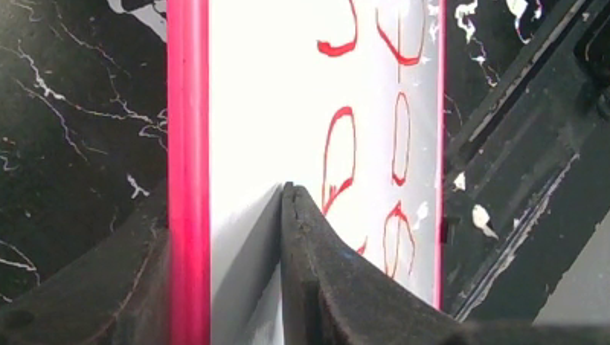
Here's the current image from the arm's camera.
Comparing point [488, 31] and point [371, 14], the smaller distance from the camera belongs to point [371, 14].
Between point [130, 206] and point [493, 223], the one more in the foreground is point [130, 206].
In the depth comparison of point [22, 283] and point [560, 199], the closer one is point [22, 283].
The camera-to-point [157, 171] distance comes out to 0.329 metres.
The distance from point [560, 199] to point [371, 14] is 0.304 metres.
